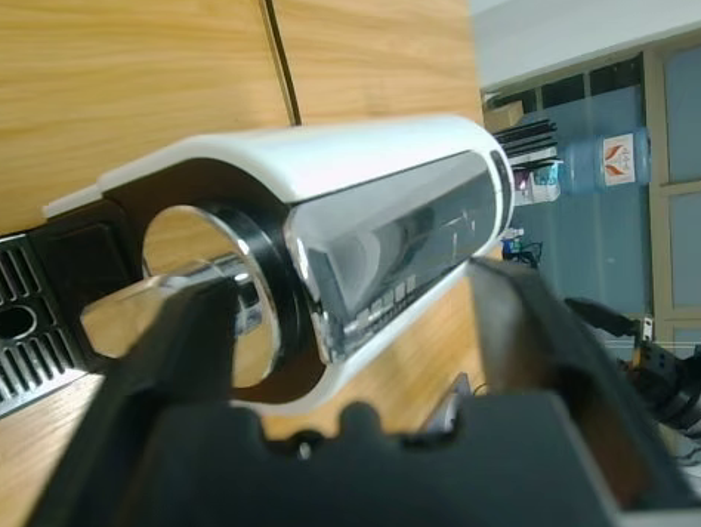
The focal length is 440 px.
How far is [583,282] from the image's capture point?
2960 millimetres

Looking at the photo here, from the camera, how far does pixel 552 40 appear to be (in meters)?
2.191

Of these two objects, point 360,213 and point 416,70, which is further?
point 416,70

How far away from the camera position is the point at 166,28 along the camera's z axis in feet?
1.115

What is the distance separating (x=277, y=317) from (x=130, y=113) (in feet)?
0.825

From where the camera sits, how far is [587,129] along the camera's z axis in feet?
8.836

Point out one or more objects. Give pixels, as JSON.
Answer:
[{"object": "silver lever", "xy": [247, 274]}]

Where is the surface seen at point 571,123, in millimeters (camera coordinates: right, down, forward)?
(1317, -826, 2729)

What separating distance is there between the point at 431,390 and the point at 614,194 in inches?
102.92

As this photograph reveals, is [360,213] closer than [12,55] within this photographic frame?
Yes

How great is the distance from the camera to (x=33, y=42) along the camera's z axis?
263 mm

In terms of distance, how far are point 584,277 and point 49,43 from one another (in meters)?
3.195

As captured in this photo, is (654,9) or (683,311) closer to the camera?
(654,9)

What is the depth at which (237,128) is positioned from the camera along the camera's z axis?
39.0 cm

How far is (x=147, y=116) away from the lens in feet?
1.049

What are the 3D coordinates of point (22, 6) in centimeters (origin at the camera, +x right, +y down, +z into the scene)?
(-18.9, -14.8, 26.0)

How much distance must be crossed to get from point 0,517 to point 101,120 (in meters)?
0.243

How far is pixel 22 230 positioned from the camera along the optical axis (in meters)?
0.248
